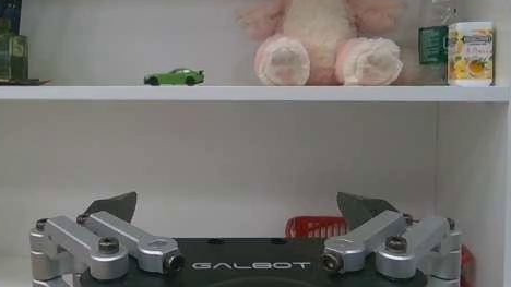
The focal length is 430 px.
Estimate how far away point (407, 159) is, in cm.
74.4
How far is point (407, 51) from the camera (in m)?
0.713
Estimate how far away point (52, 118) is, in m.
0.846
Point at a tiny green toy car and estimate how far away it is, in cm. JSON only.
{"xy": [178, 76], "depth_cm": 57.7}
